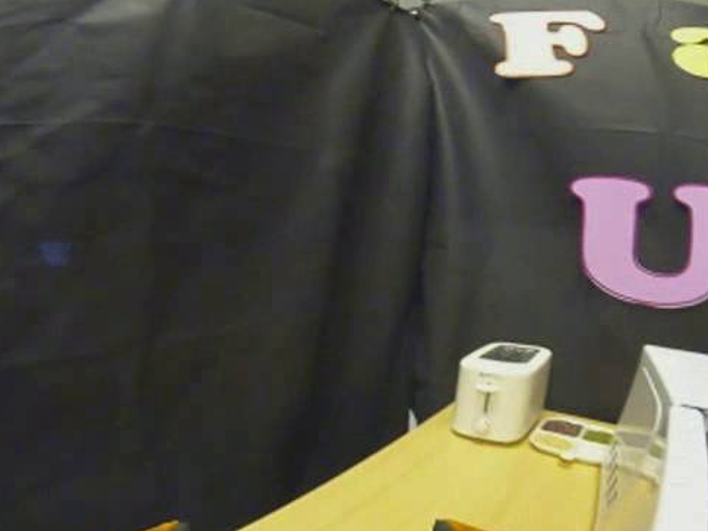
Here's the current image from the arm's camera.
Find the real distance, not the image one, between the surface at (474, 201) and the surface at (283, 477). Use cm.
I'd say 69.8 cm.
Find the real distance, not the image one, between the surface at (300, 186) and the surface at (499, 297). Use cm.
I'd say 45.0 cm.
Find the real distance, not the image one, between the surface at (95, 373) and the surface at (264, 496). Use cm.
I'd say 39.7 cm.
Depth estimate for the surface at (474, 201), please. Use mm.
Approximately 911 mm.
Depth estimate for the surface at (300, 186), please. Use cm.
The surface at (300, 186) sits about 72.7 cm away.
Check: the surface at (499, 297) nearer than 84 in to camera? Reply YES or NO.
YES
